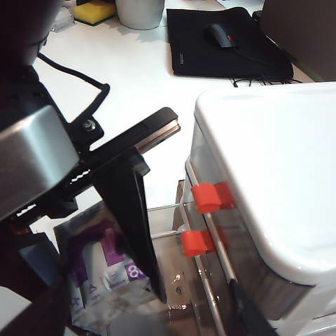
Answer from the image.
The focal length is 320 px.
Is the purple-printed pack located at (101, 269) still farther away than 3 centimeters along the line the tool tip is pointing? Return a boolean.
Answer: true
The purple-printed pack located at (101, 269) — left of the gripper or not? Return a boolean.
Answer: true
